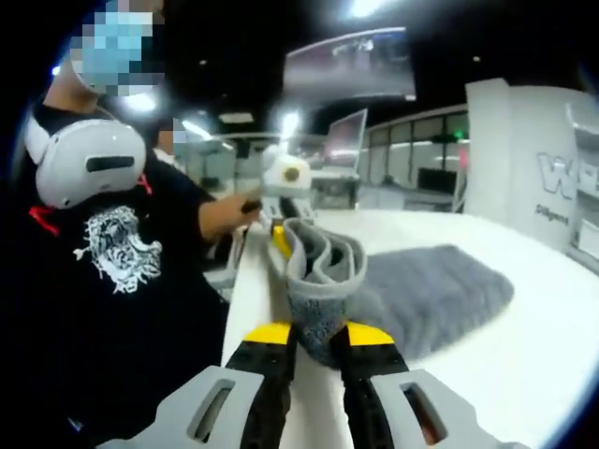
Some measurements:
Please determine how far apart the spot at pixel x=420, y=307 and the spot at pixel x=453, y=218 are. (Unit: inches) Don't use digits.
Answer: thirty-two inches
Depth reading at the spot at pixel x=322, y=94, in inches? Don't use digits.
Answer: twenty-seven inches
The spot at pixel x=397, y=209 is it farther from camera than the spot at pixel x=296, y=93?
Answer: yes
The spot at pixel x=386, y=123 is how far from the spot at pixel x=296, y=93, in inches? Don't use digits.
Answer: one hundred ninety-four inches
What's the front-to-back distance from the spot at pixel x=453, y=218 to the spot at pixel x=386, y=123, relative to the camera, in inches? Don't use digits.
Answer: one hundred fifty-one inches
How distant is the spot at pixel x=274, y=150 from the spot at pixel x=397, y=209, in inches? Don't use digits.
Answer: ninety inches
Is it more than 4 inches from the camera to the spot at pixel x=420, y=307?
Answer: yes
what is distance of the spot at pixel x=274, y=150 to the camera
(Unit: inches) Don't use digits.
Answer: twelve inches
